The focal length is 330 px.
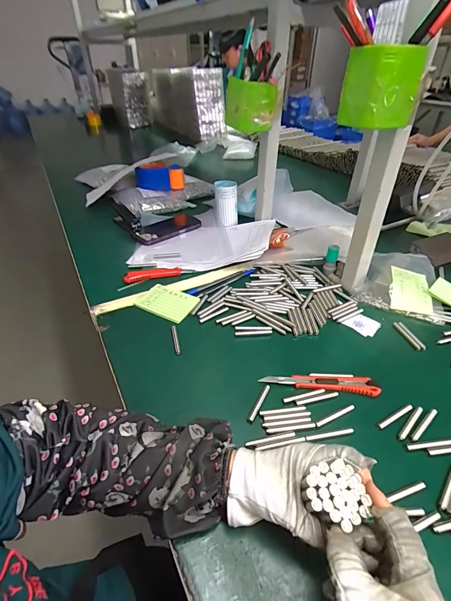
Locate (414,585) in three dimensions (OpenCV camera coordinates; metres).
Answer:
(0.115, 0.174, 0.198)

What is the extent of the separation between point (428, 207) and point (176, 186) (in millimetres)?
706

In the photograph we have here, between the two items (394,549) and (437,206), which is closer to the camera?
(394,549)

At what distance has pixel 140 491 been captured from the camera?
0.980ft

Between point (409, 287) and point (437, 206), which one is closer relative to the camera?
point (409, 287)

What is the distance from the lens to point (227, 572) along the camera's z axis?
0.283 m

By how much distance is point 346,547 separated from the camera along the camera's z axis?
0.230 m

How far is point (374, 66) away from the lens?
37.8cm

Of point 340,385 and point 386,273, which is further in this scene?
point 386,273

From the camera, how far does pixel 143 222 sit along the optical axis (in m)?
0.922

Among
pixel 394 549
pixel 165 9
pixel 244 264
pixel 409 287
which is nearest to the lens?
pixel 394 549

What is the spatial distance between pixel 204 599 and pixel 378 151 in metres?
0.558

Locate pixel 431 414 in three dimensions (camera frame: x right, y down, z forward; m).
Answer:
(0.254, 0.141, 0.401)

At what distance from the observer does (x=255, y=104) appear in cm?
62.6

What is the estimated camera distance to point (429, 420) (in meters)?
0.395

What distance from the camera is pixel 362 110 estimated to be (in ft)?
1.292

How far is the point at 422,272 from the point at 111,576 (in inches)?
27.68

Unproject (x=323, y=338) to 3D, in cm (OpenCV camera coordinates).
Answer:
(15.6, 6.0, 51.7)

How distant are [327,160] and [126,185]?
806 mm

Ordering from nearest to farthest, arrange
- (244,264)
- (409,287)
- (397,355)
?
(397,355) < (409,287) < (244,264)

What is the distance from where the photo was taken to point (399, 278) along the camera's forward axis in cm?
58.9

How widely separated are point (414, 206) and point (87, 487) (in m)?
0.961

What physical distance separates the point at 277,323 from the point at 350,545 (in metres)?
0.331
